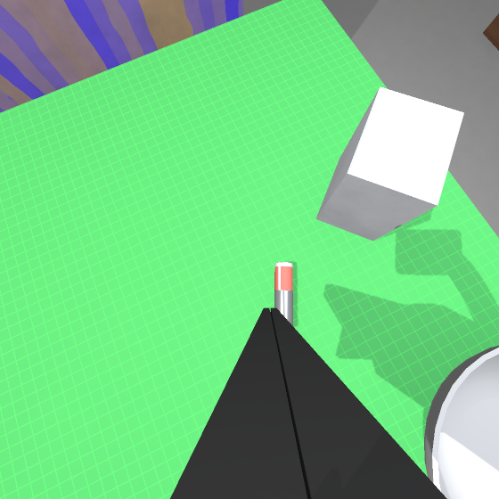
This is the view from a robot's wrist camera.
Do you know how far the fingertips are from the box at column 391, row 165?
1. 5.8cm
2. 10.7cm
2.
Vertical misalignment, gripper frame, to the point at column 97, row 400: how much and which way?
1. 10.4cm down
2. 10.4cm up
1.
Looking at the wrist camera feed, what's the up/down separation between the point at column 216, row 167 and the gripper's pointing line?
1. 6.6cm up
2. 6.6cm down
1.
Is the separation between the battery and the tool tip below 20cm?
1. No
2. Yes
2.
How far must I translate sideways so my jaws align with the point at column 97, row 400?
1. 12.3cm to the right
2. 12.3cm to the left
2.
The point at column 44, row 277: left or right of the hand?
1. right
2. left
2.
